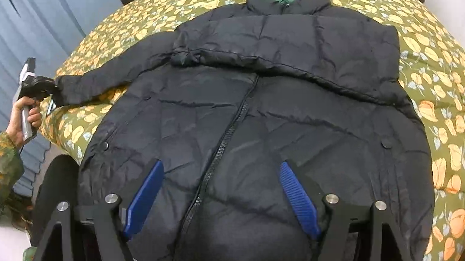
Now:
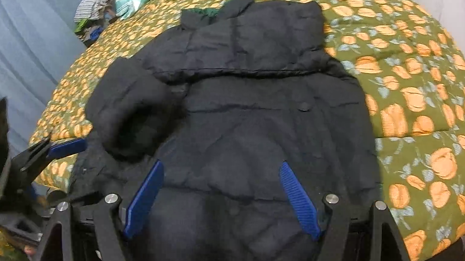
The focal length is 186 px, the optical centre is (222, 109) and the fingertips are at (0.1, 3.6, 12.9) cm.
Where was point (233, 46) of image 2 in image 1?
[318, 50]
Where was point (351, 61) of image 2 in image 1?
[416, 101]
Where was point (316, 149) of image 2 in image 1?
[394, 192]
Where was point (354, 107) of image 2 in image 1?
[424, 157]
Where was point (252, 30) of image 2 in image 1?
[336, 38]
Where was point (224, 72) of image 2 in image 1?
[308, 77]
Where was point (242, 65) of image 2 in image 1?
[328, 76]
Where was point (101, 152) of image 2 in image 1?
[129, 128]
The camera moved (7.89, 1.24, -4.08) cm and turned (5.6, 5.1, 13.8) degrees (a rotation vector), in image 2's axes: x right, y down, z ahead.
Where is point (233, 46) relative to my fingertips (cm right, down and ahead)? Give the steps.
Same point in image 1: (318, 50)
Lens distortion: too large to triangulate
Depth ≈ 30.0 cm
Right of the camera ≈ 1.9 cm
Down from the camera ≈ -10.5 cm
From the fingertips = (right, down, depth) − fingertips = (1.9, -10.5, 30.0) − (0.1, 3.6, 12.9) = (1.8, -14.1, 17.1) cm
If I closed now, would that point be between the fingertips? no
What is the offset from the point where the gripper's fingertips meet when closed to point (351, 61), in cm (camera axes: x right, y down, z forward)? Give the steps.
Same point in image 1: (416, 101)
Lens distortion: too large to triangulate
Depth ≈ 24.5 cm
Right of the camera ≈ 21.4 cm
Down from the camera ≈ -8.0 cm
From the fingertips = (right, down, depth) − fingertips = (21.4, -8.0, 24.5) − (0.1, 3.6, 12.9) = (21.3, -11.6, 11.6) cm
If I closed now, would that point be between the fingertips? no
